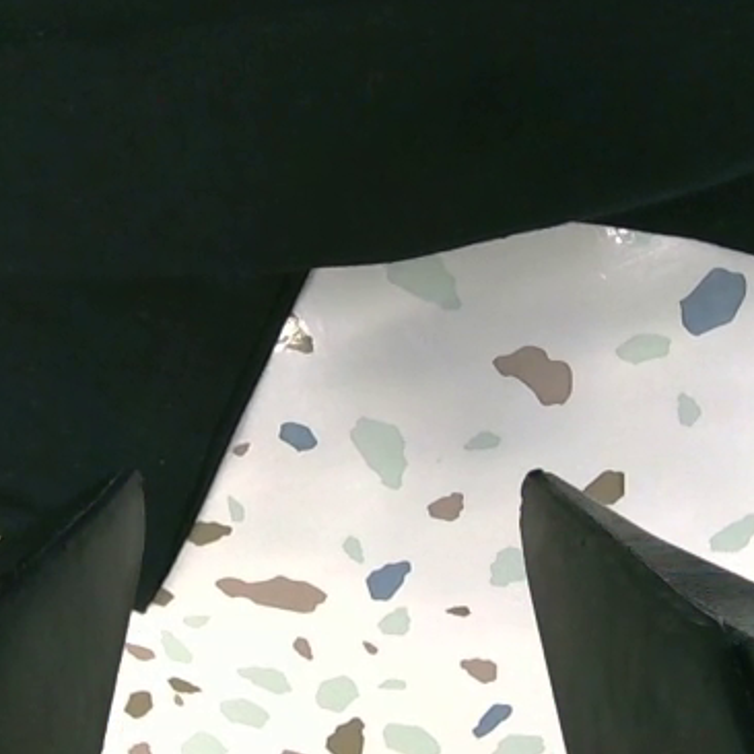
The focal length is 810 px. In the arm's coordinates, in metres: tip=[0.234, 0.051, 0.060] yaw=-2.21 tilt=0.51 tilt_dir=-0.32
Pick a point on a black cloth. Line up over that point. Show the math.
Black cloth: pixel (104, 104)
Going straight down, the gripper lands at: (370, 385)
Gap right in the image ≈ -0.058 m
Gap up in the image ≈ 0.065 m
Image right, in the arm's axes = (cos(yaw), sin(yaw)) = (cos(-2.21), sin(-2.21)) = (-0.597, -0.803)
Image up, in the arm's axes = (-sin(yaw), cos(yaw)) = (0.803, -0.597)
Move = gap right × image right + gap up × image up = -0.058 × (-0.597, -0.803) + 0.065 × (0.803, -0.597) = (0.087, 0.008) m
New position = tip + move = (0.234, 0.051) + (0.087, 0.008) = (0.321, 0.059) m
Distance to move = √(0.087² + 0.008²) = 0.087 m
Lined up before moving (within 0.02 m)? 0.087 ≥ 0.02, so no
